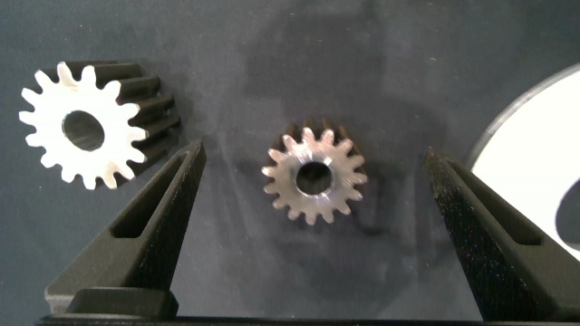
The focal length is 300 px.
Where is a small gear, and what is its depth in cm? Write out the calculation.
Pixel: (100, 112)
Opposite edges: (97, 61), (100, 177)
Size in the image = sqrt((100 - 97)**2 + (177 - 61)**2) = 116 px
Actual size ~ 4.5 cm
Depth = focal length * actual size / size in the image = 300 * 4.5 / 116 = 11.6 cm
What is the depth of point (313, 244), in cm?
16.0
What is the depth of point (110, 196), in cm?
15.8
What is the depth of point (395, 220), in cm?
15.2
